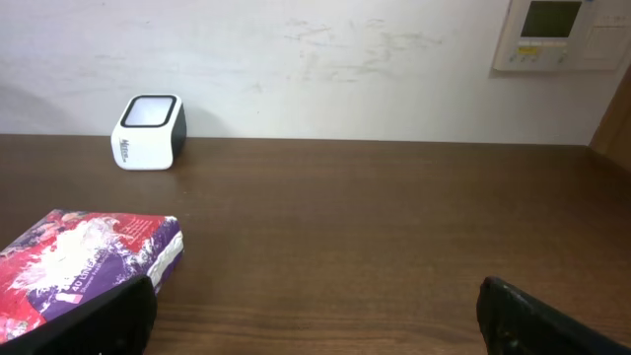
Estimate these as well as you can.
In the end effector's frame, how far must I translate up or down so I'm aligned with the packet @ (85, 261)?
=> Down by 94mm
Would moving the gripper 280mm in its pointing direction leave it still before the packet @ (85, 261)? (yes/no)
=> No
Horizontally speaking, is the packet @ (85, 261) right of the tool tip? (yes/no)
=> No
